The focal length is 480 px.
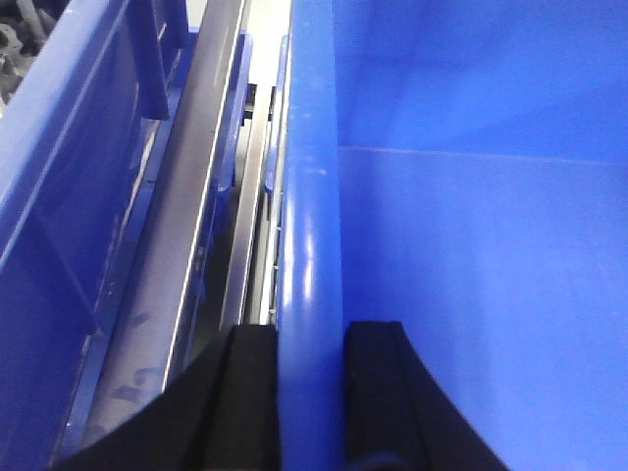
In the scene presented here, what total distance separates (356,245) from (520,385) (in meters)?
0.12

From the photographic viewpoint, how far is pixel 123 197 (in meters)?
0.35

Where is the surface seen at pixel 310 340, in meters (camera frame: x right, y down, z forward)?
(0.001, 0.026, 0.099)

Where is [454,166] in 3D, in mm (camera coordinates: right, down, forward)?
(105, -33, 337)

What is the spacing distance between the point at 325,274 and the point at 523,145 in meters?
0.27

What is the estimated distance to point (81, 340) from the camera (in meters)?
0.29

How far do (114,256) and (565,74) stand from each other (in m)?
0.30

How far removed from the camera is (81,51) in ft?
0.67

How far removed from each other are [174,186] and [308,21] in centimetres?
20.4

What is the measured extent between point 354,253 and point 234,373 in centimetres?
21.5

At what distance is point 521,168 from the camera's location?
342mm

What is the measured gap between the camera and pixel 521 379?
0.27 meters

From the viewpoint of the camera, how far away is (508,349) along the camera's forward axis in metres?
0.28

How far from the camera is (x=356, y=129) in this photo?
325 millimetres

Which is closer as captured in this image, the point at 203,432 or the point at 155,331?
the point at 203,432

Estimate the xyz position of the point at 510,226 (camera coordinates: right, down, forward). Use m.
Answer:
(0.136, 0.008, 0.319)

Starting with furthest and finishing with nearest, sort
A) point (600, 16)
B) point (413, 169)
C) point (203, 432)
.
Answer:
1. point (413, 169)
2. point (600, 16)
3. point (203, 432)

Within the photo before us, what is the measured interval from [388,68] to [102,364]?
0.23 meters

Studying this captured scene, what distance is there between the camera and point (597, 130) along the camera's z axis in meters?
0.32

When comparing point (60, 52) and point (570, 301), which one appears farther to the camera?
point (570, 301)

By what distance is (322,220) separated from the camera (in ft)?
0.40

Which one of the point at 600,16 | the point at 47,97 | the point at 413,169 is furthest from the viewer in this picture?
the point at 413,169

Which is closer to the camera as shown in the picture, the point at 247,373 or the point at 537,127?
the point at 247,373
